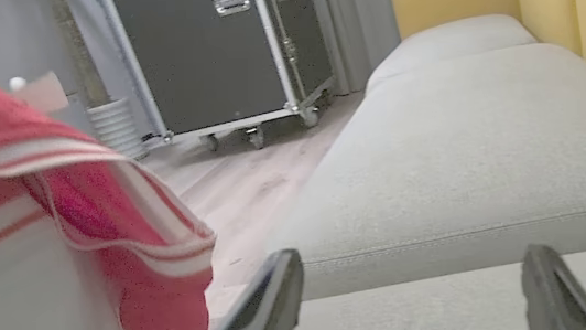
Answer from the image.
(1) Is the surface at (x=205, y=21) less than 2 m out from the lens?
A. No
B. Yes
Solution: A.
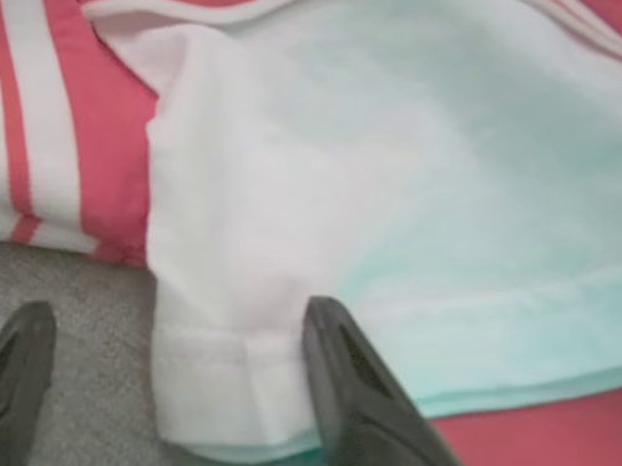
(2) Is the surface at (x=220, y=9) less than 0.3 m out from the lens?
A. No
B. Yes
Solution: B.
